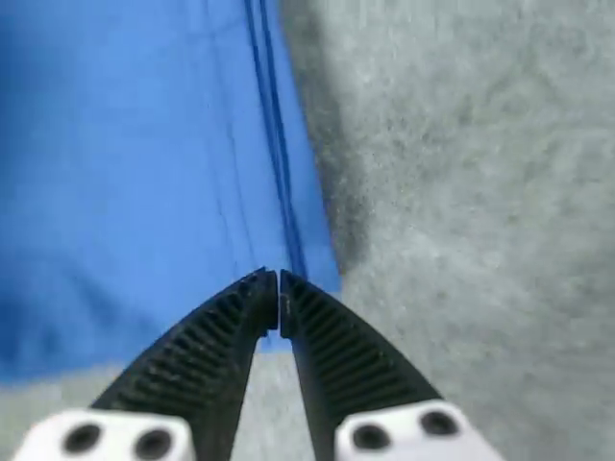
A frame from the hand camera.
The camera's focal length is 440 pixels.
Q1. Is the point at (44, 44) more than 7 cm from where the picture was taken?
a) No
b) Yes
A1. b

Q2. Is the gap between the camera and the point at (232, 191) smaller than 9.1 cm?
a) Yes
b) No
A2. b

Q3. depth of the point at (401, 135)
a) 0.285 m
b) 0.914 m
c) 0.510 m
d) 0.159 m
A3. d

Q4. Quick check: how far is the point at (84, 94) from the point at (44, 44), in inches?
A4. 0.8 in.

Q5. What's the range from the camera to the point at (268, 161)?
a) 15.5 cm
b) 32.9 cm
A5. a

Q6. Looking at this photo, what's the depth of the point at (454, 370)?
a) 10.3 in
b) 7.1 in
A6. b

